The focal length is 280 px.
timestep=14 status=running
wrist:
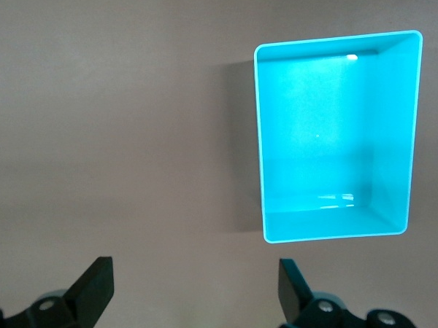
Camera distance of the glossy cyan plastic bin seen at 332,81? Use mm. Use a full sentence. The camera is separated from the glossy cyan plastic bin seen at 332,81 by 513 millimetres.
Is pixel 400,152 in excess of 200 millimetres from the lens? Yes.
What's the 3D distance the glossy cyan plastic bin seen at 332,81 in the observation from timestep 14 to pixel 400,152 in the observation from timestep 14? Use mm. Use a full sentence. Going straight from the glossy cyan plastic bin seen at 332,81 in the observation from timestep 14 to pixel 400,152 in the observation from timestep 14 covers 168 millimetres.
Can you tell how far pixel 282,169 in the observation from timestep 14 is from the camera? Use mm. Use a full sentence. In camera coordinates, pixel 282,169 in the observation from timestep 14 has a depth of 554 millimetres.
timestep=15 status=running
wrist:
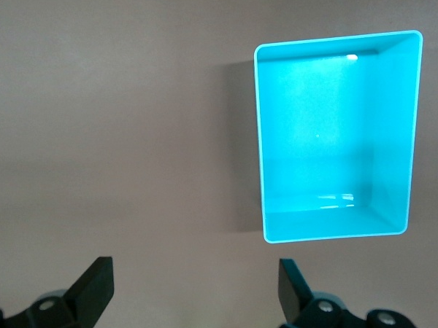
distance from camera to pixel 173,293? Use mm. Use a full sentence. The camera is separated from pixel 173,293 by 628 millimetres.
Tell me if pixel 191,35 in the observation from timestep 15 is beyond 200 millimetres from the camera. Yes.
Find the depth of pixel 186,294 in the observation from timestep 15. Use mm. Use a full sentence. The camera depth at pixel 186,294 in the observation from timestep 15 is 628 millimetres.
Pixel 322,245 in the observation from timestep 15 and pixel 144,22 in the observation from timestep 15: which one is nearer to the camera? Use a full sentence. Comparing pixel 322,245 in the observation from timestep 15 and pixel 144,22 in the observation from timestep 15, the smaller distance from the camera belongs to pixel 144,22 in the observation from timestep 15.
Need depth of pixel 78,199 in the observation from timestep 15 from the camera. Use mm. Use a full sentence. The distance between the camera and pixel 78,199 in the observation from timestep 15 comes out to 578 millimetres.
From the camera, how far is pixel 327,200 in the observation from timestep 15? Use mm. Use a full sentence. The image puts pixel 327,200 in the observation from timestep 15 at a depth of 567 millimetres.
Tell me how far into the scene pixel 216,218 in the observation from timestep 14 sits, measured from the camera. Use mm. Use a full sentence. The distance between the lens and pixel 216,218 in the observation from timestep 14 is 583 millimetres.
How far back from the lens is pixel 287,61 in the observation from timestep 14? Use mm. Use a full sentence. Pixel 287,61 in the observation from timestep 14 sits 507 millimetres from the camera.
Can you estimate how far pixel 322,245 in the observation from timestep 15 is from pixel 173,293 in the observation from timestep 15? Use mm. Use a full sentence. Pixel 173,293 in the observation from timestep 15 and pixel 322,245 in the observation from timestep 15 sit about 343 millimetres from each other.
